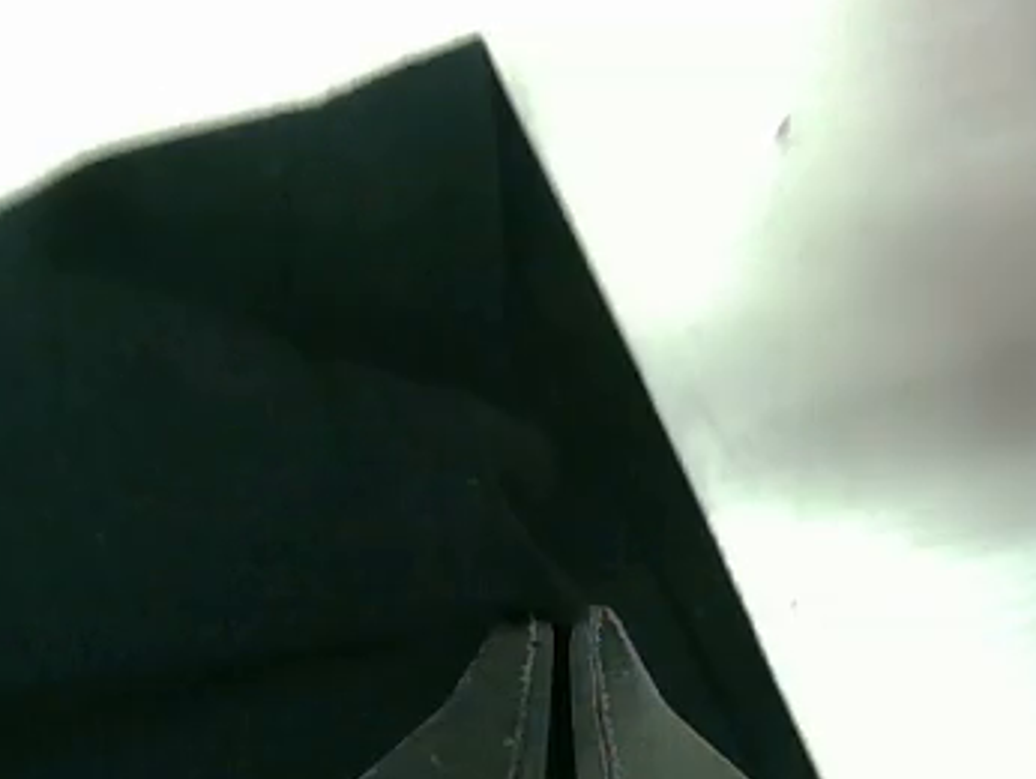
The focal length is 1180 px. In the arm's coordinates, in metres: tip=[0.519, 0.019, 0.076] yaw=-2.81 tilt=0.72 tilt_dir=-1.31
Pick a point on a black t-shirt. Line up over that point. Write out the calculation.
Black t-shirt: at (133, 444)
Going straight down, the gripper lands at: (548, 544)
Error right in the picture: about -0.070 m
Error up in the picture: about 0.018 m
Picture right, in the arm's axes = (cos(yaw), sin(yaw)) = (cos(-2.81), sin(-2.81)) = (-0.946, -0.326)
Picture up, in the arm's axes = (-sin(yaw), cos(yaw)) = (0.326, -0.946)
Move = error right * picture right + error up * picture up = -0.070 * (-0.946, -0.326) + 0.018 * (0.326, -0.946) = (0.072, 0.006) m
Goal = tip + move = (0.519, 0.019) + (0.072, 0.006) = (0.591, 0.025) m
Length of the move = sqrt(0.072^2 + 0.006^2) = 0.072 m
Lined up before the move (within 0.02 m)? 0.072 >= 0.02, so no
